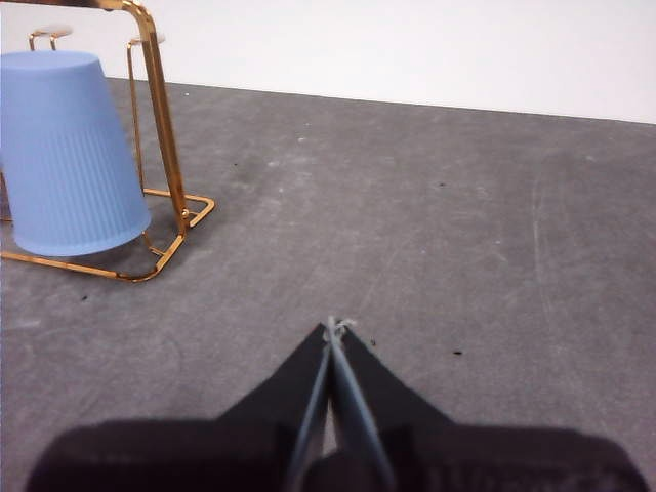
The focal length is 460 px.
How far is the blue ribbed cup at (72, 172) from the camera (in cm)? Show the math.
Actual size ≈ 11.8 cm
Edge pixels: (53, 51), (86, 253)
Apparent size = √((86 − 53)² + (253 − 51)²) = 205 px
Depth = focal length × actual size / apparent size = 460 × 11.8 / 205 = 26.5 cm
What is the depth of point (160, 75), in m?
0.313
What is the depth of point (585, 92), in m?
0.680
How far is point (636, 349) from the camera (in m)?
0.297
